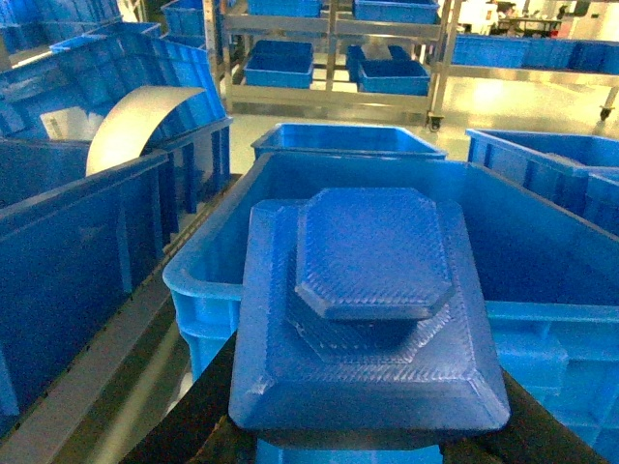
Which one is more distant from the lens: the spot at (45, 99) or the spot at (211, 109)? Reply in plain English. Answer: In this photo, of the spot at (45, 99) and the spot at (211, 109), the more distant one is the spot at (211, 109).
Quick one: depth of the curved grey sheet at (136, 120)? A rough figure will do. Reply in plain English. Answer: The curved grey sheet at (136, 120) sits 51 cm from the camera.
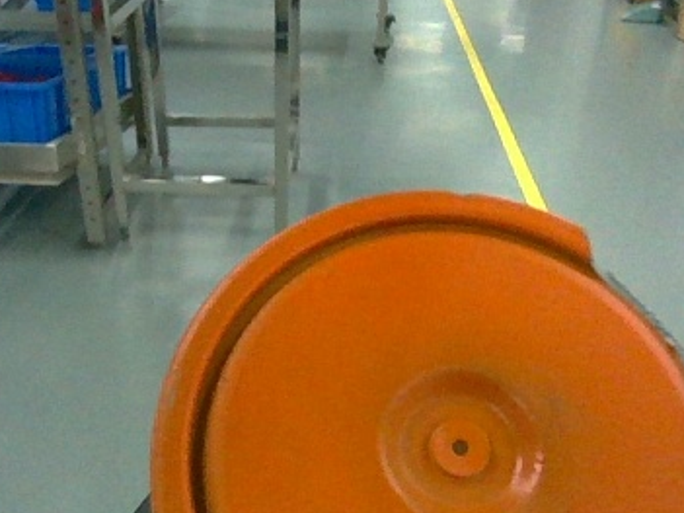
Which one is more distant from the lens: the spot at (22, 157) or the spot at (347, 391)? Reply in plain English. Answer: In this photo, of the spot at (22, 157) and the spot at (347, 391), the more distant one is the spot at (22, 157).
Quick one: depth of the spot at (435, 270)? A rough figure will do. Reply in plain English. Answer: The spot at (435, 270) sits 7 cm from the camera.
